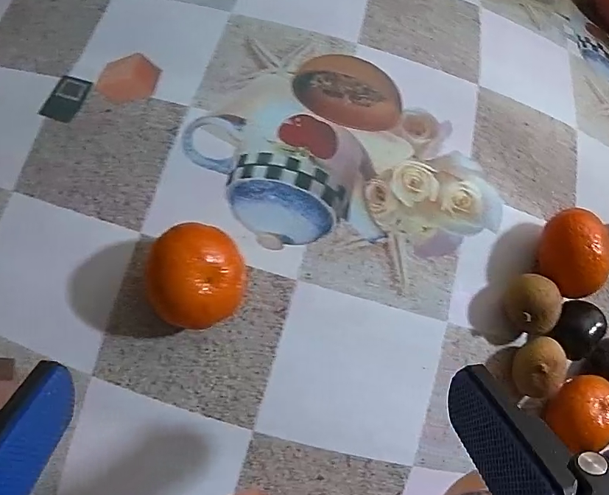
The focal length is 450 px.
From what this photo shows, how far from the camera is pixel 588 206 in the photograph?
0.210 m

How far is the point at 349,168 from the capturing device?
0.196 metres

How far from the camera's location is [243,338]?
0.172 m

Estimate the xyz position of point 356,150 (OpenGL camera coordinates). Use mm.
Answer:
(24, 43, -199)

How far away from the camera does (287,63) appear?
0.206 metres

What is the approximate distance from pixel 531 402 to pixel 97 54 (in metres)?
0.267

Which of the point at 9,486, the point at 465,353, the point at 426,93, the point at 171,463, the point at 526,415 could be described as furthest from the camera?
the point at 426,93

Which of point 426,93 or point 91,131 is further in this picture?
point 426,93

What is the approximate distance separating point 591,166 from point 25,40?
1.053 ft

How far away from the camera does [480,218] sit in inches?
7.83

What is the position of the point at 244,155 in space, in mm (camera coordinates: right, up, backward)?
(-25, 40, -191)

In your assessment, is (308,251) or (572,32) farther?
(572,32)

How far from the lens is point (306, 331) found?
17.6 centimetres

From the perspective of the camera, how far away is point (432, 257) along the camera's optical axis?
0.192 m

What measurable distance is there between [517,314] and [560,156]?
0.099m

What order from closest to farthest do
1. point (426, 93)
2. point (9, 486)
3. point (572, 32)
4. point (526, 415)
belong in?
1. point (9, 486)
2. point (526, 415)
3. point (426, 93)
4. point (572, 32)

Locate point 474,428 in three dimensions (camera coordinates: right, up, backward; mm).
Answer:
(42, -44, -99)

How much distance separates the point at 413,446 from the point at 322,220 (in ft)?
0.334

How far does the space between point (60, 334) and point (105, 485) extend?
0.064 m

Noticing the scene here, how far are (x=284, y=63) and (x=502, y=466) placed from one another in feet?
0.623

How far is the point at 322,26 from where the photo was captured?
0.699ft

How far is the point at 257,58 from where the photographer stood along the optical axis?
0.670ft

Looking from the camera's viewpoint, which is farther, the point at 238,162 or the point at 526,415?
the point at 238,162
